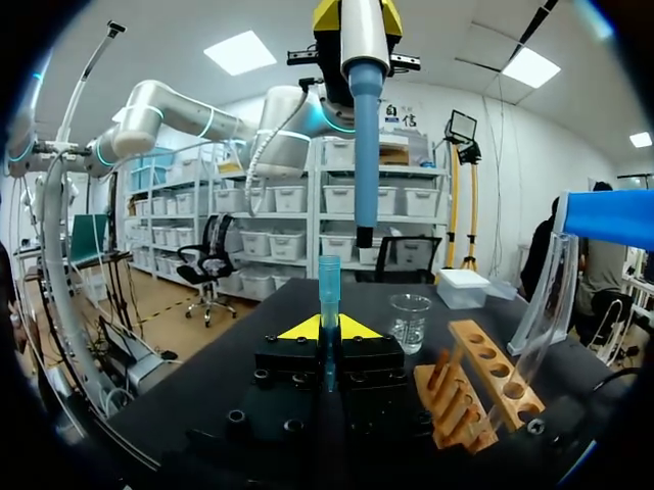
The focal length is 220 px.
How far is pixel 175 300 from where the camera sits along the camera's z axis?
6.279ft

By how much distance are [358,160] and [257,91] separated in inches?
122.37

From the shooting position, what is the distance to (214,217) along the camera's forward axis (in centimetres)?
187.9

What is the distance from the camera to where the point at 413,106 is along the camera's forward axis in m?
2.01

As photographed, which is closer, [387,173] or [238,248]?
[387,173]

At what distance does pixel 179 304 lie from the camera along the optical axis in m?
1.84

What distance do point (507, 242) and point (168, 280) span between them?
457.8cm

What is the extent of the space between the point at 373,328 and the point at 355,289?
0.22 meters

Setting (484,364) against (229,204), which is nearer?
(484,364)

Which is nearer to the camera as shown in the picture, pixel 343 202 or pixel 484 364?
pixel 484 364

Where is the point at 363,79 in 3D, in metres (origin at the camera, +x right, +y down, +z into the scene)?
(0.015, -0.074, 0.079)

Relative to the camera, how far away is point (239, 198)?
200.1cm

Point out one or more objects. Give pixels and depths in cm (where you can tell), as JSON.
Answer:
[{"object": "rack", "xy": [480, 383]}, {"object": "beaker", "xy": [411, 319]}, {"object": "pipette", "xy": [365, 153], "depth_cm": 9.0}]

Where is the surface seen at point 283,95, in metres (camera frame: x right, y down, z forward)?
(-0.081, -0.245, 0.302)

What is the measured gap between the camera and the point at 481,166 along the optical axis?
1920 mm

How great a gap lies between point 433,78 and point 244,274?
306.1 cm

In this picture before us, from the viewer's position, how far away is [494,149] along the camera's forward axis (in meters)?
1.85

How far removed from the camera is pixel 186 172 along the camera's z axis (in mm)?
2067
